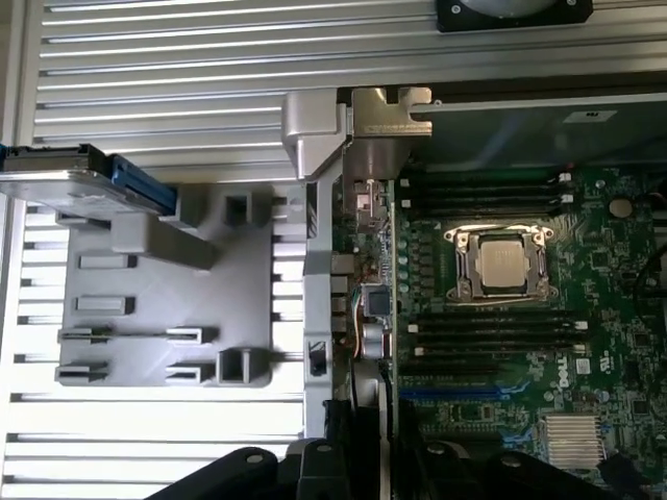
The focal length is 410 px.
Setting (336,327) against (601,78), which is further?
(336,327)

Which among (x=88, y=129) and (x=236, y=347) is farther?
(x=88, y=129)

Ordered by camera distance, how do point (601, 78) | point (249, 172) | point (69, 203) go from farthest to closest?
point (249, 172) > point (69, 203) > point (601, 78)

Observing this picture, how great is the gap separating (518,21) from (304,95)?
0.314 m

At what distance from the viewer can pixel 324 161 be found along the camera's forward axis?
0.257m

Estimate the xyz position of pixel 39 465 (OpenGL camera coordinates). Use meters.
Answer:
(-0.299, -0.214, -0.413)

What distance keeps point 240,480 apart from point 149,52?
0.512 metres

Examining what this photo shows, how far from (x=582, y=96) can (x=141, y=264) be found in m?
0.406

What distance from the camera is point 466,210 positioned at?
390 millimetres

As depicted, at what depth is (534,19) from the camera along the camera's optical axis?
17.03 inches

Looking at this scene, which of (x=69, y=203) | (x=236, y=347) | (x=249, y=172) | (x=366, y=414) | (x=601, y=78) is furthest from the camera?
(x=249, y=172)

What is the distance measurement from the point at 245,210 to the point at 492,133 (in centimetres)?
23.8

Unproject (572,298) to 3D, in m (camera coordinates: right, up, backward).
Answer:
(0.222, -0.040, -0.376)

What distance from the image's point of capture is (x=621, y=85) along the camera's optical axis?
0.809 ft

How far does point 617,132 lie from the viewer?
0.310m

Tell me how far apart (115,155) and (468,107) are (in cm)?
25.3

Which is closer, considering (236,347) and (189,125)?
(236,347)

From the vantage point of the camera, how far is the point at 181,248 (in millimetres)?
345

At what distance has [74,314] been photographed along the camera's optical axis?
0.411 metres

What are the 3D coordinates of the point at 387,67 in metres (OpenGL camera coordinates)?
(0.059, 0.203, -0.442)

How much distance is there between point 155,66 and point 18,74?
0.551 feet

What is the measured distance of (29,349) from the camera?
16.94 inches

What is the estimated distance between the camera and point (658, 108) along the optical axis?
259 millimetres
